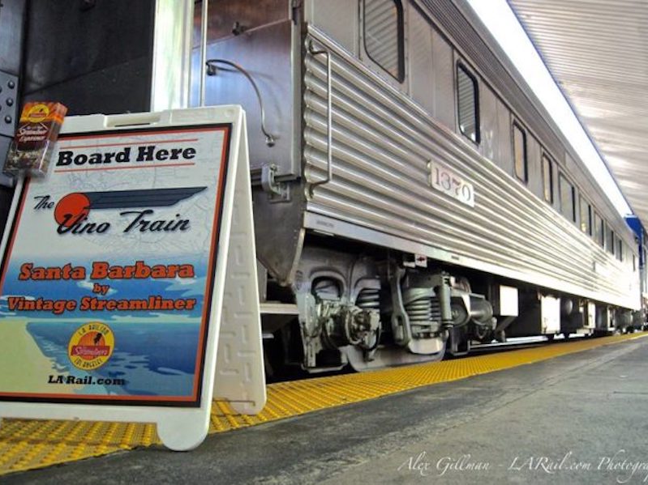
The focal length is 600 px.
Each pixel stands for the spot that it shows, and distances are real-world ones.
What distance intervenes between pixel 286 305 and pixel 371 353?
4.50ft

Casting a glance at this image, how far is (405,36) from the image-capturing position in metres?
4.41

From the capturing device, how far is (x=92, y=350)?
1750 mm

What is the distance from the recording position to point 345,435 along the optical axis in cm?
200

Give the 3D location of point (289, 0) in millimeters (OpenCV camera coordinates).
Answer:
(-187, -1326, 3263)

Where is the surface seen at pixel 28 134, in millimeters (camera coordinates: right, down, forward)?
(-1027, -378, 2058)

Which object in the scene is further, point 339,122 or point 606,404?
point 339,122

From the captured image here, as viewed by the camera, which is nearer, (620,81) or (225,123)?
(225,123)

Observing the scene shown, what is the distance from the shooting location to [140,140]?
6.63ft

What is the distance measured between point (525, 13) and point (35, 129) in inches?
316

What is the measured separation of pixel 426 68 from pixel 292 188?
7.26 feet

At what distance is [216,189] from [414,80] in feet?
10.1

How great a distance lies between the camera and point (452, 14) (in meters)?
5.25

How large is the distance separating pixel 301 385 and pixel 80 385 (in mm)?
1667

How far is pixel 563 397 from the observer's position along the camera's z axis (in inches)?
116

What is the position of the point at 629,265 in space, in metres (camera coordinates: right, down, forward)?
(9.37, 0.72, 18.50)

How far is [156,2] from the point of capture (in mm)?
2574

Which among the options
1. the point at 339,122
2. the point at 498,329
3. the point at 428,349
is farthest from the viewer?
the point at 498,329

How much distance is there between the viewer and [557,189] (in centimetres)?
924

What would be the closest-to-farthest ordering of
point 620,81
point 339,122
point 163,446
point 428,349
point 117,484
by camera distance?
1. point 117,484
2. point 163,446
3. point 339,122
4. point 428,349
5. point 620,81

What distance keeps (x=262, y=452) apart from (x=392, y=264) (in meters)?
2.85

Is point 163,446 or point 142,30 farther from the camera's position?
point 142,30

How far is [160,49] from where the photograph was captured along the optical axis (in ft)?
8.43
